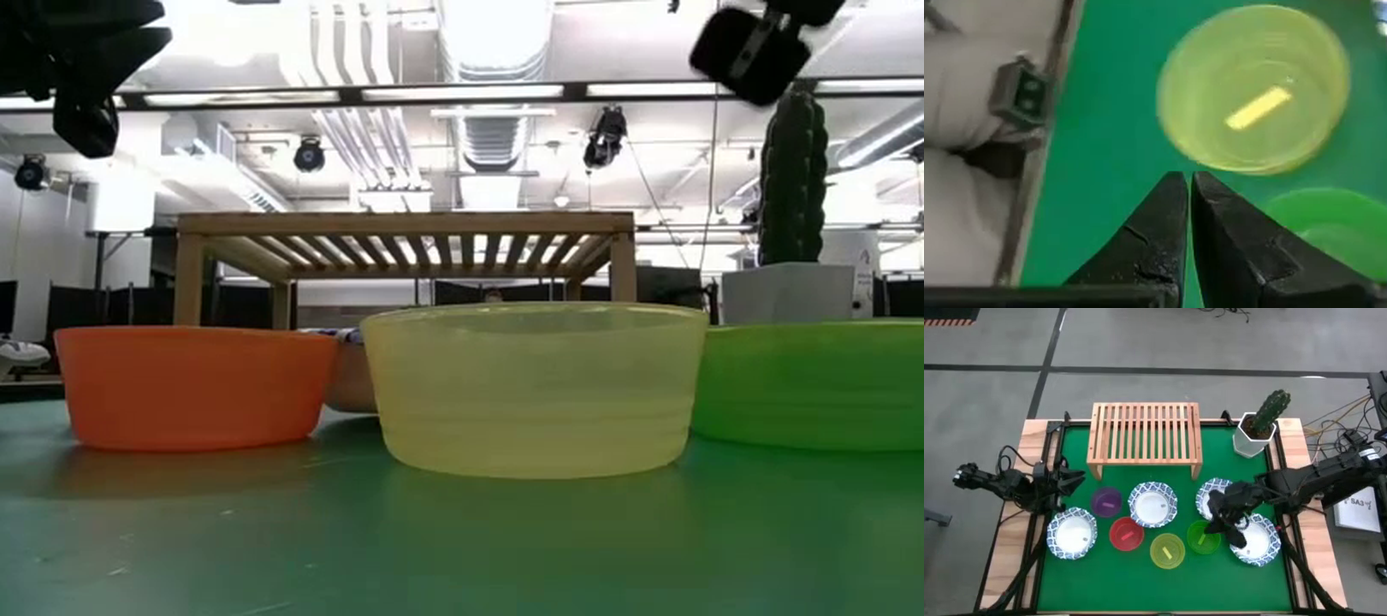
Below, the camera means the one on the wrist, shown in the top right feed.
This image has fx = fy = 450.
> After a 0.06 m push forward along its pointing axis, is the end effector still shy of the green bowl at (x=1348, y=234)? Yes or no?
Yes
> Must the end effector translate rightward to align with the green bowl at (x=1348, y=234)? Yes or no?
Yes
